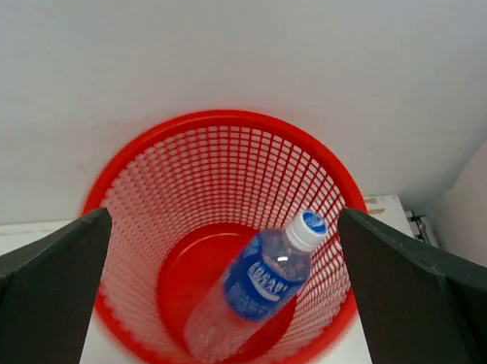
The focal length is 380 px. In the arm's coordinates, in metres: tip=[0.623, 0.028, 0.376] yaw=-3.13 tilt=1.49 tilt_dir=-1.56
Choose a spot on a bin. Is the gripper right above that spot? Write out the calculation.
Bin: pixel (204, 126)
Spot straight below the gripper: (223, 352)
Offset right in the image ~ -0.018 m
Offset up in the image ~ 0.188 m
Image right, in the arm's axes = (cos(yaw), sin(yaw)) = (cos(-3.13), sin(-3.13)) = (-1.000, -0.012)
Image up, in the arm's axes = (-sin(yaw), cos(yaw)) = (0.012, -1.000)
Move = offset right * image right + offset up * image up = -0.018 * (-1.000, -0.012) + 0.188 * (0.012, -1.000) = (0.020, -0.188) m
New position = tip + move = (0.623, 0.028) + (0.020, -0.188) = (0.643, -0.160) m
Distance to move = sqrt(0.020**2 + (-0.188)**2) = 0.189 m
Lined up (within 0.02 m)? 0.189 >= 0.02, so no
